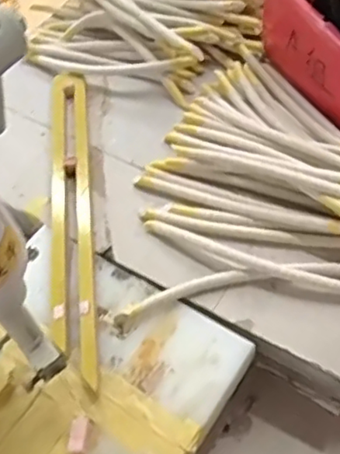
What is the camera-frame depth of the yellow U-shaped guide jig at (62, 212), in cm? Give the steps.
Opposite edges: (71, 74), (83, 383)
Physical size across the line of sight: about 25.2 cm
Apparent size = sqrt((83 - 71)^2 + (383 - 74)^2) = 309 px
Focal length: about 600 px
Depth = focal length * physical size / apparent size = 600 * 25.2 / 309 = 48.9 cm
